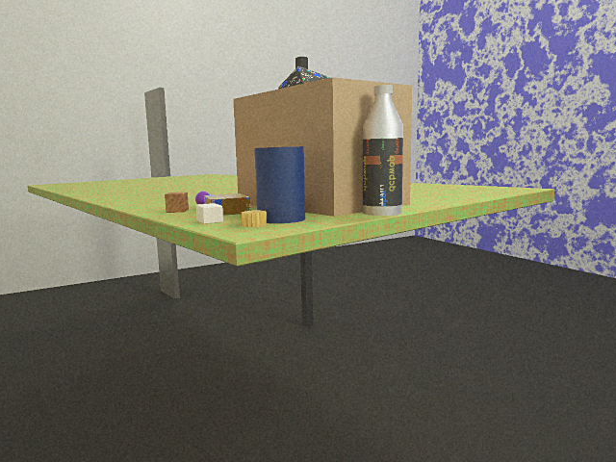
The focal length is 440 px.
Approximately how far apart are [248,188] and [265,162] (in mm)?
266

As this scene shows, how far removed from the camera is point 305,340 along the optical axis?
7.238 ft

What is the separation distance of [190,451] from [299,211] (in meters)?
1.070

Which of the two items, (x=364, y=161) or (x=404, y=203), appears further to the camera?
(x=404, y=203)

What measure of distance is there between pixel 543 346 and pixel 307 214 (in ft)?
5.987

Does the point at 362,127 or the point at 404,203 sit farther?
the point at 404,203

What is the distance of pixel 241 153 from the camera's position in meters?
0.927

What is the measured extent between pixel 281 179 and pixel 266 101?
0.804ft

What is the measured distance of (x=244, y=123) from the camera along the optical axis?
0.902 metres

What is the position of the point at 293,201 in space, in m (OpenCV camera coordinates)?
(-0.023, -0.045, 0.675)

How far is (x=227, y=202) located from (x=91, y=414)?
1.257m

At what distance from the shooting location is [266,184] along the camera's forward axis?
26.36 inches

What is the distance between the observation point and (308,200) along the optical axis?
782 mm

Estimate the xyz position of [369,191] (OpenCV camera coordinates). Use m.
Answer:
(0.100, -0.066, 0.736)

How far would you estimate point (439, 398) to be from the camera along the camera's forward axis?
168.4cm

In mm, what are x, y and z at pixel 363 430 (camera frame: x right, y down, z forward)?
(184, 664, 1494)

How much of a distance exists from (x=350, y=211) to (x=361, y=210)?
0.026 metres

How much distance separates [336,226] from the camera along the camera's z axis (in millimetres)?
645

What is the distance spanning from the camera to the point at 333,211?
0.737 m

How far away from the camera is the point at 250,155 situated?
901 millimetres
